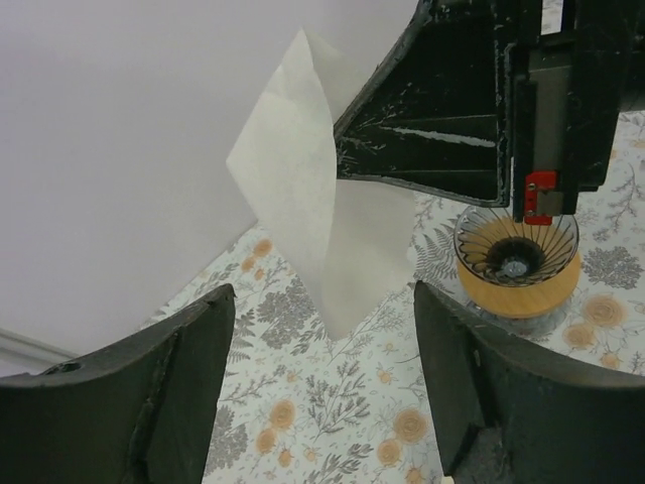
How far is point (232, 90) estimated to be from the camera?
2.042 ft

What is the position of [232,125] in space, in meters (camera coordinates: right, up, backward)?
(-0.160, 0.195, -0.653)

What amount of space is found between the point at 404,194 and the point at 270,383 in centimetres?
48.0

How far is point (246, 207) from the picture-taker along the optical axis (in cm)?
75.6

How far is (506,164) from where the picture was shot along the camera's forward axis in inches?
4.75

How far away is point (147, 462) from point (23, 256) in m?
0.649

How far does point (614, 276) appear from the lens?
46.6cm

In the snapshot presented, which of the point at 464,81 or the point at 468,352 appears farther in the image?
the point at 464,81

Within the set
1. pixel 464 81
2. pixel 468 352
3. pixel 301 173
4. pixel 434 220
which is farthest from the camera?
pixel 434 220

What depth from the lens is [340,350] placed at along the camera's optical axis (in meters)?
0.566

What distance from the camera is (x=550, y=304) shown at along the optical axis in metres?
0.381

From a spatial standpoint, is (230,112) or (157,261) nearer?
(230,112)

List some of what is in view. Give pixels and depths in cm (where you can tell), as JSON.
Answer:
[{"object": "dripper", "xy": [516, 245], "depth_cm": 43.0}, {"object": "tan ring", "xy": [518, 293]}]

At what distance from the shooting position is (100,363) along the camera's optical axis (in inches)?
2.98

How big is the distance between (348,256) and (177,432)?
0.338ft

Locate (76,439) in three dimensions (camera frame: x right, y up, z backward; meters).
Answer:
(-0.039, -0.030, -0.061)

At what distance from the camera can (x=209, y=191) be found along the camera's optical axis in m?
0.695

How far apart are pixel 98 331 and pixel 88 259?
0.526ft
